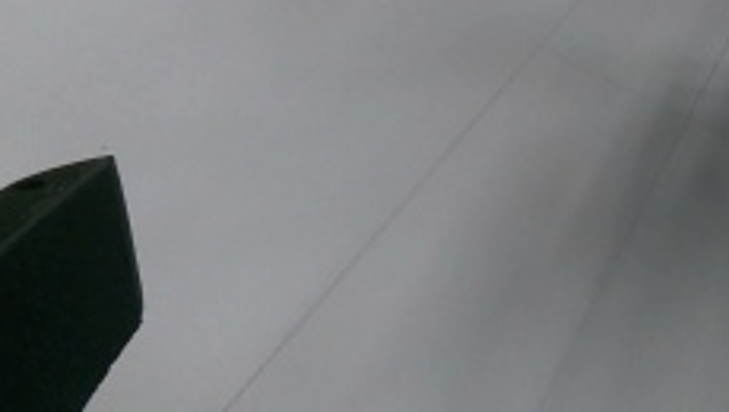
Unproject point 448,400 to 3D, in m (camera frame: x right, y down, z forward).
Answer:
(0.031, 0.071, 0.245)

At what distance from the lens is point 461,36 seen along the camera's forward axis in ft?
1.285

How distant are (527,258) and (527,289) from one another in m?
0.017

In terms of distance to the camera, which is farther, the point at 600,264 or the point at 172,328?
the point at 600,264

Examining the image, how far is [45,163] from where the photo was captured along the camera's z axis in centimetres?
30.5

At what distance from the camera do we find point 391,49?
37.7cm

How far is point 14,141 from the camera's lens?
1.022 ft

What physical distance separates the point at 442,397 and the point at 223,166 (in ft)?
0.462

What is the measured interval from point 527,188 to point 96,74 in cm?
21.1

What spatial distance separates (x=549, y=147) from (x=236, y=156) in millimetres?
151

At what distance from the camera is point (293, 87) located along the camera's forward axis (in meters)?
0.350

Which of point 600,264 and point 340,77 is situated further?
point 340,77

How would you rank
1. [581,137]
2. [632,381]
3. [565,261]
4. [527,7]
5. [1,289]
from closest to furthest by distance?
[1,289] < [632,381] < [565,261] < [581,137] < [527,7]

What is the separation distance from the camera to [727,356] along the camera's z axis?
0.266m

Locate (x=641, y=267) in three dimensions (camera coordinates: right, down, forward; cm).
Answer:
(12.3, 2.7, 29.3)

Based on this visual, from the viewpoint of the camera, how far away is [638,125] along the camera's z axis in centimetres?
35.6

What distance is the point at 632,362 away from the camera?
261 millimetres

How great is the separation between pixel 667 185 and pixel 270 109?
0.197 metres

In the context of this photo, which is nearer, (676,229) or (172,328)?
(172,328)

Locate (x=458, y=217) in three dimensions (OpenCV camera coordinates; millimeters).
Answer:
(42, 5, 304)

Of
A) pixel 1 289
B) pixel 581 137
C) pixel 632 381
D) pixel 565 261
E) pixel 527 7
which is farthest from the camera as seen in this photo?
pixel 527 7

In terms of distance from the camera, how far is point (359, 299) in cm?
27.1

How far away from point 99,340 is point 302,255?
199 mm
